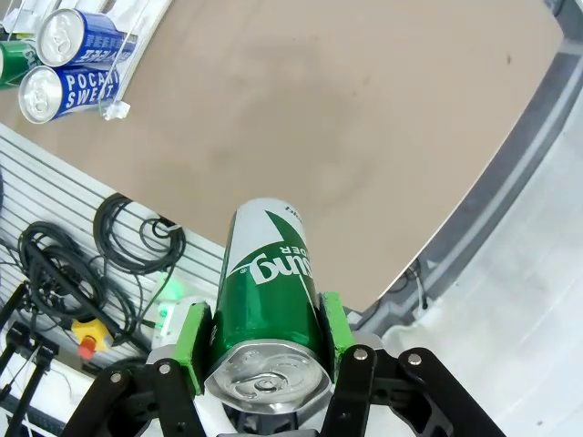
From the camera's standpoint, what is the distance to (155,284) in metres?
0.628

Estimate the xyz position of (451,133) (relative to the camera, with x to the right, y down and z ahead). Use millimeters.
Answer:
(219, -127, 407)

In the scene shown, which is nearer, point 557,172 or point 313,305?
point 313,305

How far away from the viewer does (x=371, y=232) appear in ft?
1.520

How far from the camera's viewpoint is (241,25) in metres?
0.327

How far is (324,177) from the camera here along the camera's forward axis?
16.56 inches

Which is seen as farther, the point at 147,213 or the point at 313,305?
the point at 147,213

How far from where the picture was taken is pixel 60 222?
55.7 centimetres

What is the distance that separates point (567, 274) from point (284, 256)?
1411mm

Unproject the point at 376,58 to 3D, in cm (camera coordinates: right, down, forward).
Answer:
(10.2, -20.3, 35.7)

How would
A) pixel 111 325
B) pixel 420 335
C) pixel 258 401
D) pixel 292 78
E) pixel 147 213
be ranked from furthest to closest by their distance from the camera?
1. pixel 420 335
2. pixel 111 325
3. pixel 147 213
4. pixel 292 78
5. pixel 258 401

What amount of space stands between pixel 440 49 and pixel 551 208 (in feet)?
4.403

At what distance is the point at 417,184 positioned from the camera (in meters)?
0.436

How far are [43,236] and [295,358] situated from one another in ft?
2.245

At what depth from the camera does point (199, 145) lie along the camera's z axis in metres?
0.385

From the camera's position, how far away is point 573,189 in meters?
1.111

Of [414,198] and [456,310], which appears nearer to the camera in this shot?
[414,198]

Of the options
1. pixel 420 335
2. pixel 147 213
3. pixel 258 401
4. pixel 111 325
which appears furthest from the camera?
pixel 420 335

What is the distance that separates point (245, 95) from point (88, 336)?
2.016ft

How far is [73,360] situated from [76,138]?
656 mm

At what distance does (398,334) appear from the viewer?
5.462ft

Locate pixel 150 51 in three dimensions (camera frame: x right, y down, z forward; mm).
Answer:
(-166, -205, 327)

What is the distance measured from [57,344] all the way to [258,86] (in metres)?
0.827
